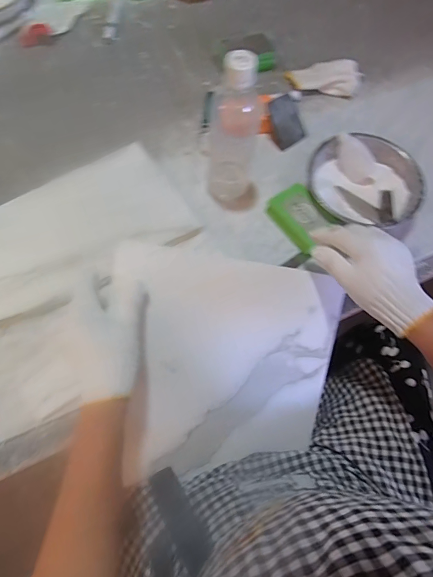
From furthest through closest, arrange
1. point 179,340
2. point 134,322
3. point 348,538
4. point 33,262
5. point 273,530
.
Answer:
point 33,262
point 179,340
point 134,322
point 273,530
point 348,538

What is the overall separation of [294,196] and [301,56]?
0.370 meters

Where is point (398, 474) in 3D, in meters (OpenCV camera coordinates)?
(0.226, 0.231, 0.445)

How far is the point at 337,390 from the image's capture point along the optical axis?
1.820ft

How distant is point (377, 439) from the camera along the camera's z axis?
0.471m

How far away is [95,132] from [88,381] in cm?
42.1

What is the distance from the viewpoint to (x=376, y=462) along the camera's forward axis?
1.485ft

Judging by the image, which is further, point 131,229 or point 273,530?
point 131,229

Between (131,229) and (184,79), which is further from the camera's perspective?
(184,79)

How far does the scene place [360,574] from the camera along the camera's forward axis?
7.57 inches

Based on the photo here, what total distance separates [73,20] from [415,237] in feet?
2.438

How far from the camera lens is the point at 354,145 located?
1.719 ft

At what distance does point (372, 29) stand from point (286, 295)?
0.651 meters

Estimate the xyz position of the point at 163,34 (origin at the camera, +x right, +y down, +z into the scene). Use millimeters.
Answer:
(-103, -495, 687)

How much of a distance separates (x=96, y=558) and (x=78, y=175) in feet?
1.518

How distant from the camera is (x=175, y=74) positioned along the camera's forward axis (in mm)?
651

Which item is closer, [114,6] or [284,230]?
[284,230]

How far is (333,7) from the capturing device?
749mm

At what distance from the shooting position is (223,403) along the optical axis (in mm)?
468

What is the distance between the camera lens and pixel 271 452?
479mm

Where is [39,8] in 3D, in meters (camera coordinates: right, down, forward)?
(-0.341, -0.539, 0.675)

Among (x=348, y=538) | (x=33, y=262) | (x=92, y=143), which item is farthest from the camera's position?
(x=92, y=143)

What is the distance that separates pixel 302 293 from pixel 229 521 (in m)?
0.274
